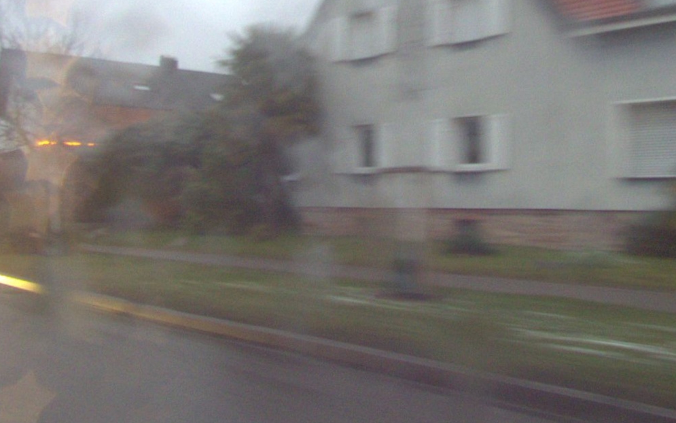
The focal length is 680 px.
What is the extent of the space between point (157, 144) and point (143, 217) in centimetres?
355

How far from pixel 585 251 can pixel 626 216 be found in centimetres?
106

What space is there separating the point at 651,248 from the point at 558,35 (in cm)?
467

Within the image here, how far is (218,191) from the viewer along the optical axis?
19129 millimetres

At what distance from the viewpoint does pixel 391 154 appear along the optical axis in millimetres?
16614

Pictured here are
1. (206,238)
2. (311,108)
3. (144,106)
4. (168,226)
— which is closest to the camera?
(311,108)

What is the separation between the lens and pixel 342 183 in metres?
17.7

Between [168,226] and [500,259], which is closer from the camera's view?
[500,259]

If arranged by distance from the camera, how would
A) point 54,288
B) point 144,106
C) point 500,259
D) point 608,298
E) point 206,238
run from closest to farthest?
point 608,298
point 54,288
point 500,259
point 206,238
point 144,106

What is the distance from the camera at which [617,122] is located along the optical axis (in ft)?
42.9

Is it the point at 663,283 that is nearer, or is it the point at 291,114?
the point at 663,283

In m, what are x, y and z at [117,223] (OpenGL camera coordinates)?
(-9.55, -0.48, -29.85)

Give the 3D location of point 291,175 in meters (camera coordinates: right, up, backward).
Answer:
(-1.43, 1.09, -20.85)

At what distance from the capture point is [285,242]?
1735cm

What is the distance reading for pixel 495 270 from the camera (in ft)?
38.7

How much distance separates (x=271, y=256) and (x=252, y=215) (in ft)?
14.6

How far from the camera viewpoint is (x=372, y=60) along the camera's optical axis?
17.0 m

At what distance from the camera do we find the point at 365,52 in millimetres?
17281

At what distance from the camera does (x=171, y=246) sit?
18318 millimetres

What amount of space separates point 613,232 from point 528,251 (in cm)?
172

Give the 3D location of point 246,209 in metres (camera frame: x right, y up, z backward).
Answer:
(-2.59, 0.07, -19.51)

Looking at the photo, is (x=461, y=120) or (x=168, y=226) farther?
(x=168, y=226)

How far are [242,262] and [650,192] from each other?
8.52m
